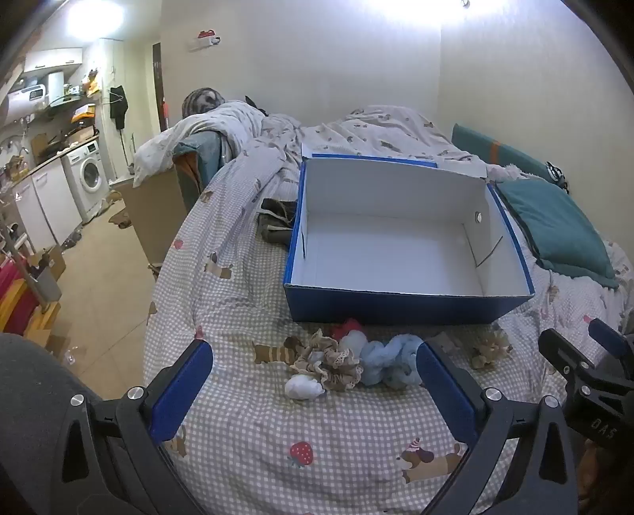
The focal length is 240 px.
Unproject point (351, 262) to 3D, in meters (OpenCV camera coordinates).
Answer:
(0.061, -0.011, 0.399)

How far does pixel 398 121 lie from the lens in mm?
1178

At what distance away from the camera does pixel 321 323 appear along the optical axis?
1.097 feet

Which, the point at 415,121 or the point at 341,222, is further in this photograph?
the point at 415,121

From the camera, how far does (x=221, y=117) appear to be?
67.4 cm

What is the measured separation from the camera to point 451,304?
25.5 cm

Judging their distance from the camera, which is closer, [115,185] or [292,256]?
[292,256]

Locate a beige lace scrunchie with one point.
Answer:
[337,363]

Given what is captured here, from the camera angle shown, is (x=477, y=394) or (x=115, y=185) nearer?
(x=477, y=394)

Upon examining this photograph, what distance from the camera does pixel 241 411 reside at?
21.9 cm

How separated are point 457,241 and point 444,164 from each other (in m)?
0.618

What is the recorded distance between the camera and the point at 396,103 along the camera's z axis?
1455 mm

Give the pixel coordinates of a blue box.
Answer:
(396, 307)

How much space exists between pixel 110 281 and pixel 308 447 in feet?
5.219

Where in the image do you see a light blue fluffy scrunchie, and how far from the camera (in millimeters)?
[390,359], 235 millimeters

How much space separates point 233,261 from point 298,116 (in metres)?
1.476

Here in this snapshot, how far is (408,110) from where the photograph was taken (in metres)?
1.185

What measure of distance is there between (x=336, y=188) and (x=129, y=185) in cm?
78.6

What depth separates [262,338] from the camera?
1.001 feet

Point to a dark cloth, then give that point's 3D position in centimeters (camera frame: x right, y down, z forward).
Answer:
(277,224), at (-7.4, -9.2, 48.7)

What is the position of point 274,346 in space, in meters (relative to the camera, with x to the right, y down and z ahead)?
(-0.051, 0.097, 0.294)

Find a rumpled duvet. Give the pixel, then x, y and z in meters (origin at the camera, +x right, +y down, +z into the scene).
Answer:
(357, 131), at (0.226, -0.730, 1.128)

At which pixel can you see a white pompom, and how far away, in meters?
(303,388), 0.226 meters
